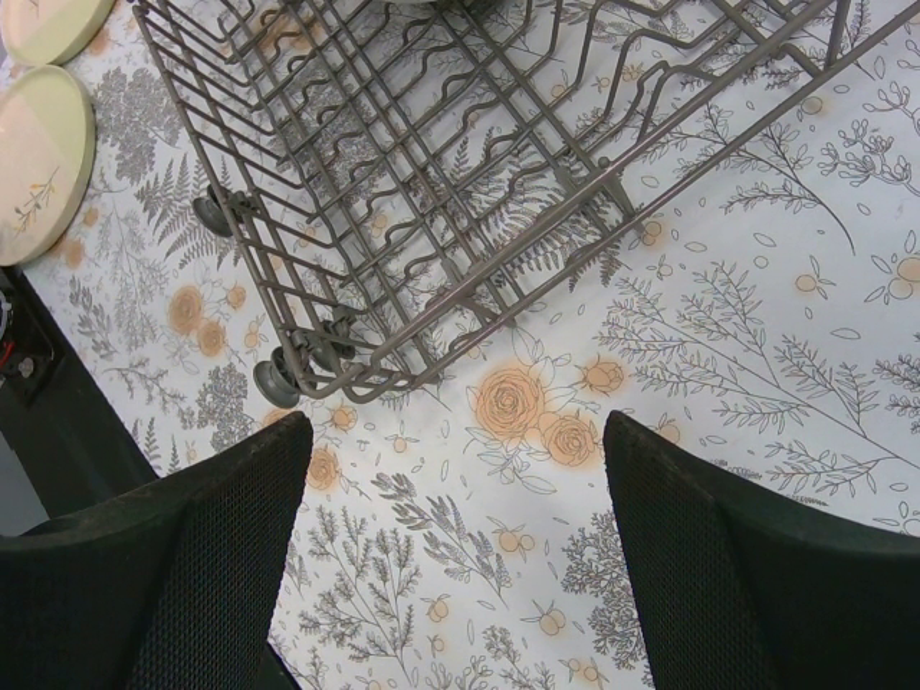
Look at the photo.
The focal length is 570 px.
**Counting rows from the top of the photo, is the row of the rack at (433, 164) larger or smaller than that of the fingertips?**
Smaller.

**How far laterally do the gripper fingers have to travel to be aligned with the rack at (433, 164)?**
Left 17 mm.

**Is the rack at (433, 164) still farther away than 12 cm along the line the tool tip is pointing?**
Yep.

